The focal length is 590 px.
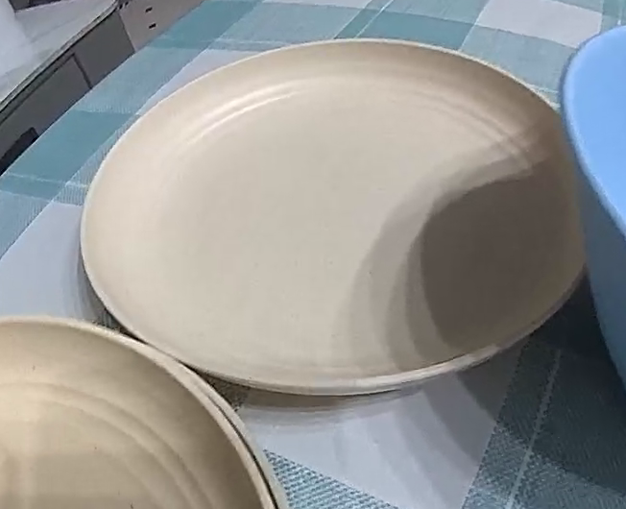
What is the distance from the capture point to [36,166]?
298 mm

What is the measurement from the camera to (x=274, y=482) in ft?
0.426

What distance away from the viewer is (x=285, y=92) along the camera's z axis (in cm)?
27.8

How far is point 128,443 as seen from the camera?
0.158 metres

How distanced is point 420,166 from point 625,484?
0.481 ft

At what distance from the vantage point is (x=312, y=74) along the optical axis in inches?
11.02

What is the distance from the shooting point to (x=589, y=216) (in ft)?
0.399

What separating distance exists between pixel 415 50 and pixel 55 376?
0.695ft

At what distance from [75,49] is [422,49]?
1.793 ft

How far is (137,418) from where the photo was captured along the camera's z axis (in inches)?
6.30

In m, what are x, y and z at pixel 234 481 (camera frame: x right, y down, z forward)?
(-0.019, 0.056, 0.138)

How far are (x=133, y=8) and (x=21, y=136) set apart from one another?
1.208 meters

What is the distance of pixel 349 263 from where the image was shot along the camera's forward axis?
21.3 cm

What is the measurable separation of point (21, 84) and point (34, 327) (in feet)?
1.770

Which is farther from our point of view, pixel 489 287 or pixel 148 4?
pixel 148 4

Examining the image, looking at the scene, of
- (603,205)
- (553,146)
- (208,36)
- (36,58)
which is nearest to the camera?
(603,205)

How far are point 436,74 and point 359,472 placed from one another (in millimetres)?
186

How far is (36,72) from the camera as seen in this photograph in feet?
2.019

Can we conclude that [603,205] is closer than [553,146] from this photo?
Yes

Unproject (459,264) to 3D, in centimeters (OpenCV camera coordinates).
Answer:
(5.2, 0.2, 20.8)

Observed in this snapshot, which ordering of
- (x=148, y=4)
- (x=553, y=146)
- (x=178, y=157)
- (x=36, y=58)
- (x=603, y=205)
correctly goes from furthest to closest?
(x=148, y=4) > (x=36, y=58) > (x=178, y=157) > (x=553, y=146) > (x=603, y=205)

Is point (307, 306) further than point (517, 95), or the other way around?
point (517, 95)

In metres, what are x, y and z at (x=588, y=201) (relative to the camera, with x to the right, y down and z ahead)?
(0.058, -0.015, 0.117)
